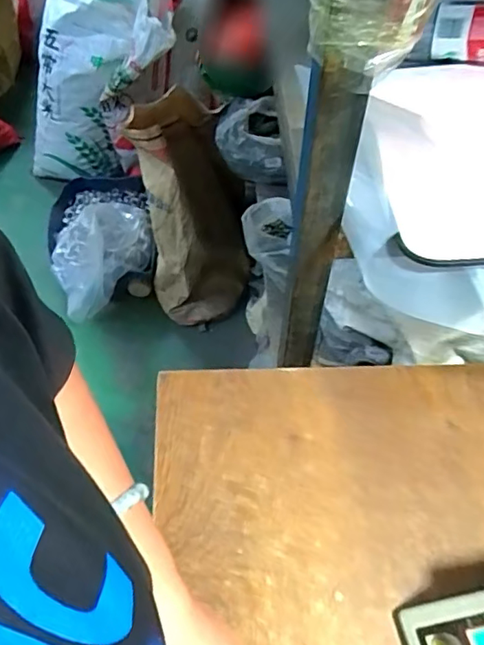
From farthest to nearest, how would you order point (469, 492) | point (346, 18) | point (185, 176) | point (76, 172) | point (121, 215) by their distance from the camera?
1. point (76, 172)
2. point (121, 215)
3. point (185, 176)
4. point (469, 492)
5. point (346, 18)

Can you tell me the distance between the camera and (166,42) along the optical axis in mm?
1197

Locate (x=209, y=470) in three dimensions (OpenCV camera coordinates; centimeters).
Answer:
(-3.3, 13.7, 52.8)

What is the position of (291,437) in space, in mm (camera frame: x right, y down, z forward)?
(45, 108, 545)

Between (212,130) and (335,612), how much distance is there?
3.134 feet

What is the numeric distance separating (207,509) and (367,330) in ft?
1.15

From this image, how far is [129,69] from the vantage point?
1299 mm

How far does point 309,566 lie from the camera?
488mm

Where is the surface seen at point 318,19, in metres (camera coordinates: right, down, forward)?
(0.049, -0.193, 0.333)

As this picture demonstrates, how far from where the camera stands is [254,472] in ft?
1.73

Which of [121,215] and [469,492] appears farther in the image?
[121,215]

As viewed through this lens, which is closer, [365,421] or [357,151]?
[357,151]

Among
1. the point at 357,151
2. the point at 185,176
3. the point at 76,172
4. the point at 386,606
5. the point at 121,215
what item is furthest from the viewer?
the point at 76,172

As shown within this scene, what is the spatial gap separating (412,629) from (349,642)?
0.161 ft

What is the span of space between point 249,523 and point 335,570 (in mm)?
78

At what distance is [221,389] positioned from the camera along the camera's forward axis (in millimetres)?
572

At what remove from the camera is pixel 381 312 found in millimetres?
732

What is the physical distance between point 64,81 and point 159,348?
78.4cm

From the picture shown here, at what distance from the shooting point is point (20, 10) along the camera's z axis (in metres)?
1.78

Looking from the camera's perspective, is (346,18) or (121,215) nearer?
(346,18)

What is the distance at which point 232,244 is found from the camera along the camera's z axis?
1.38 m

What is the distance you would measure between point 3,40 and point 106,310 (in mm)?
1146

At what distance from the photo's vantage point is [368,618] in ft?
1.54
